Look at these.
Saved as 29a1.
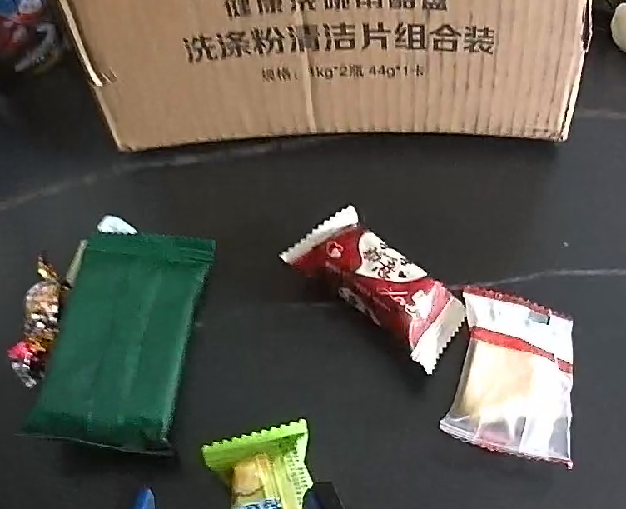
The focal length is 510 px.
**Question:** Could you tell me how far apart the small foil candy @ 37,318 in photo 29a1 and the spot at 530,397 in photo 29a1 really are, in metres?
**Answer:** 0.174

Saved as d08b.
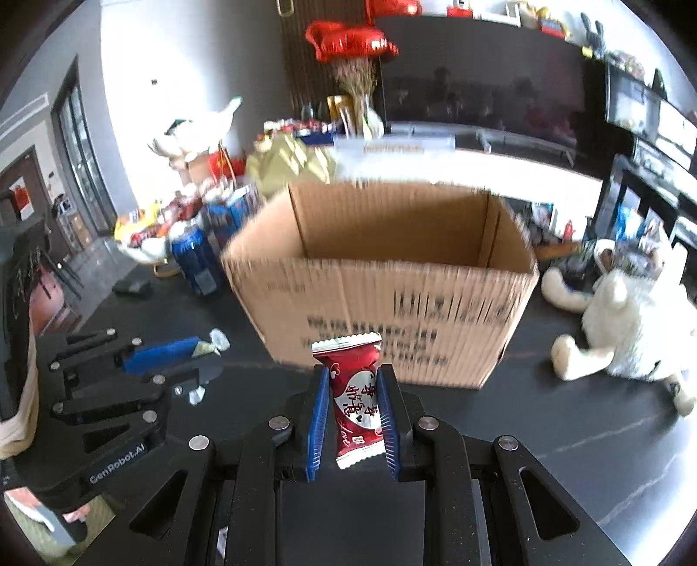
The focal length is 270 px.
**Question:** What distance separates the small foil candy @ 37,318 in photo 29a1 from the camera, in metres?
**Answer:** 0.170

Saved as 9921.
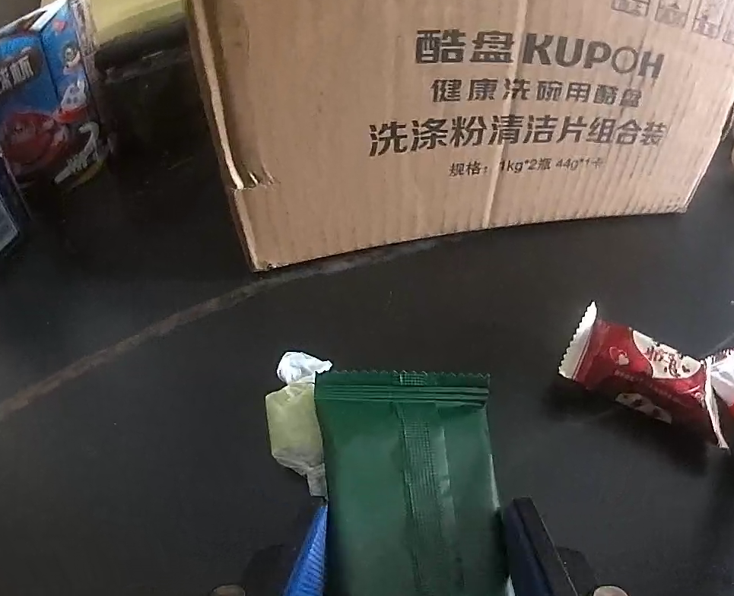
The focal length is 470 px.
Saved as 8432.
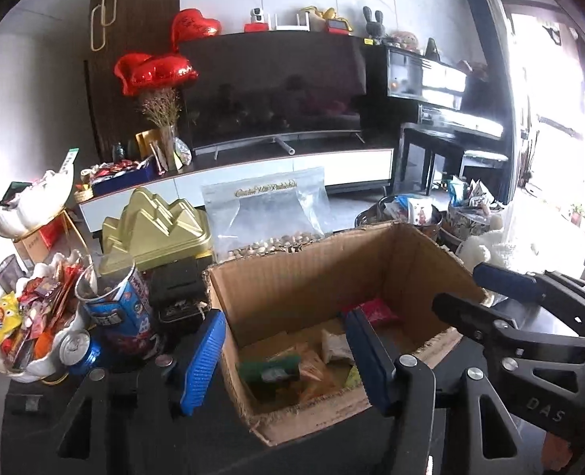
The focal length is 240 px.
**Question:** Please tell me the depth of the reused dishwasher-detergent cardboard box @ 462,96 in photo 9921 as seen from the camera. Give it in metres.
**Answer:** 0.153

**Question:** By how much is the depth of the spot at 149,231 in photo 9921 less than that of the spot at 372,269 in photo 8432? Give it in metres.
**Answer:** 0.078

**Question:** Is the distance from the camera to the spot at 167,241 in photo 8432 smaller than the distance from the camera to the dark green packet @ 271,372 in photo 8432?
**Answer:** No

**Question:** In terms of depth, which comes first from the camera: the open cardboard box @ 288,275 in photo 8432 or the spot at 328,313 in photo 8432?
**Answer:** open cardboard box @ 288,275 in photo 8432

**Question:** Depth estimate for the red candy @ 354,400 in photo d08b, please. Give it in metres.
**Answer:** 0.117

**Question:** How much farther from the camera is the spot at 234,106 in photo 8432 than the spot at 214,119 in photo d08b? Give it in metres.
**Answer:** 0.915

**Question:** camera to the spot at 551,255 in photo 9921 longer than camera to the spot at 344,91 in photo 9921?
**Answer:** Yes

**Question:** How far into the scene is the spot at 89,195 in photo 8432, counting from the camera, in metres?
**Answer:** 1.009

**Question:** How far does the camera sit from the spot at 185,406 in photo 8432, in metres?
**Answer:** 0.064

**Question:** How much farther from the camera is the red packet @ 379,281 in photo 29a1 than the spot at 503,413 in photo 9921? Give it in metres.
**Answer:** 0.024

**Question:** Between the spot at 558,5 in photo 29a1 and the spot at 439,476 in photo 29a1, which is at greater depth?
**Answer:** spot at 558,5 in photo 29a1

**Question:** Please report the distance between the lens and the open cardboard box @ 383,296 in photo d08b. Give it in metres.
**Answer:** 0.178

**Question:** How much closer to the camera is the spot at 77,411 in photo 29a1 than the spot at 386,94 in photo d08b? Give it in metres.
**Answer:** 1.026

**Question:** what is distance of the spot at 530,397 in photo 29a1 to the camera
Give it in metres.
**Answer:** 0.145

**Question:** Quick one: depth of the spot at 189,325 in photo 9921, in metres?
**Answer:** 0.179

